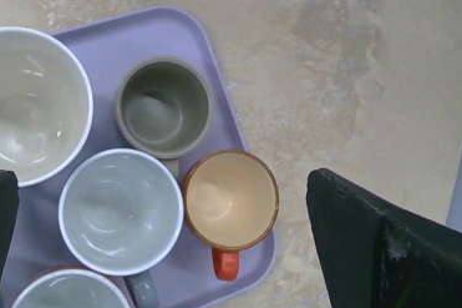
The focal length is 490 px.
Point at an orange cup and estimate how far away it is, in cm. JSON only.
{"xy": [229, 188], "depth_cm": 35.5}
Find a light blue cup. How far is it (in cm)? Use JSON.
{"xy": [122, 210], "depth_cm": 34.5}
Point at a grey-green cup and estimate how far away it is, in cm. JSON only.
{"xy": [163, 97], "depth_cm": 36.2}
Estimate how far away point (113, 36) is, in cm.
37.1
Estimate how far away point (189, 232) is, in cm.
36.2
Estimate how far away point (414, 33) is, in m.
0.432
